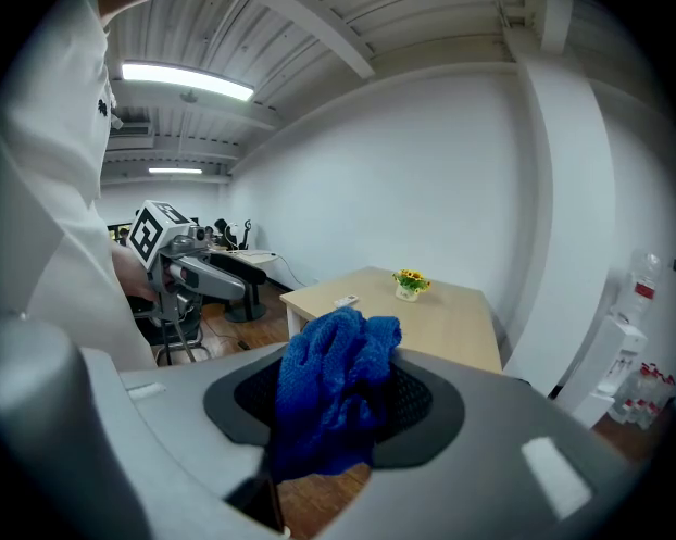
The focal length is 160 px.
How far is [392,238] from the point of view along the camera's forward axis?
1360 mm

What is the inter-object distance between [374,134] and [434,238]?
1091 millimetres

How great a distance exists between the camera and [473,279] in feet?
3.284

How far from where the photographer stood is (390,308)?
75.8 cm

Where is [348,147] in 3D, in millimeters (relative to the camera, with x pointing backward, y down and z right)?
(-1430, -1245, 104)

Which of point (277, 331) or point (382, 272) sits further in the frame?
point (277, 331)

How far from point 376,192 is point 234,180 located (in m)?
3.815

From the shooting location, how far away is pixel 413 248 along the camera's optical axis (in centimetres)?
126.1

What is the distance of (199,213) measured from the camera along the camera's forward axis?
12.006 ft

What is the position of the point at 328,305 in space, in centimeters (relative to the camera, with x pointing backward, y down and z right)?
(-75.5, 16.7, -4.3)

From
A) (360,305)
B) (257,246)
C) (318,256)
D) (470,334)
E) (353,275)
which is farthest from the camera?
(257,246)

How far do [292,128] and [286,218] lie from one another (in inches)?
52.55

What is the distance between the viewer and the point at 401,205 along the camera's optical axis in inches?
49.34

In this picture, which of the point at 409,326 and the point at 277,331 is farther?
the point at 277,331

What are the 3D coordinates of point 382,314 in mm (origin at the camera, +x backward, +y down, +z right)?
(-695, 196, 193)

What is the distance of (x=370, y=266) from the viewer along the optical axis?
1.538m

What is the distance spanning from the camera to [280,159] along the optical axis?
2126 mm

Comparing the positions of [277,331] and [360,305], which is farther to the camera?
[277,331]

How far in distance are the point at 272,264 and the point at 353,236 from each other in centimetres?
170.1

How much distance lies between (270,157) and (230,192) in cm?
204.2

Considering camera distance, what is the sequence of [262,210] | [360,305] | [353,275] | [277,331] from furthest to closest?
[262,210]
[277,331]
[353,275]
[360,305]

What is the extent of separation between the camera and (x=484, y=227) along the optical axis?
891 mm

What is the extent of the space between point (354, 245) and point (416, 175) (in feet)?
2.756
